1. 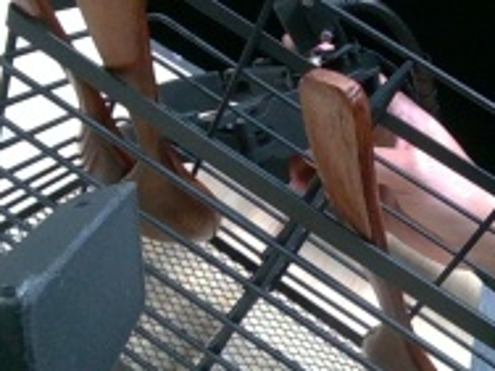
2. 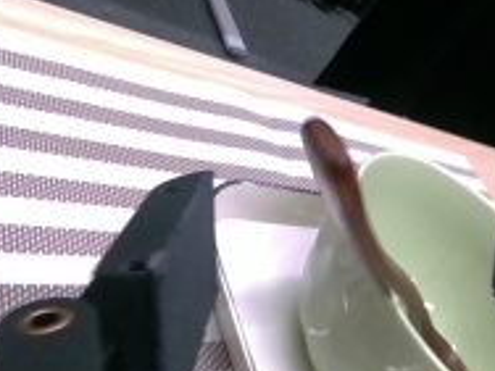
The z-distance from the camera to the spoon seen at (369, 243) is 139mm.
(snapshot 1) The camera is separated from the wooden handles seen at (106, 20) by 131mm.
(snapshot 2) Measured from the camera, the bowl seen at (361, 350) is 177mm away.
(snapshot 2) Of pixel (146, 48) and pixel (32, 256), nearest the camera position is pixel (32, 256).
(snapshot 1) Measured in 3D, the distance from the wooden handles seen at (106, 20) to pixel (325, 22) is 152mm.
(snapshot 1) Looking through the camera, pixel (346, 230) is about 136mm away.
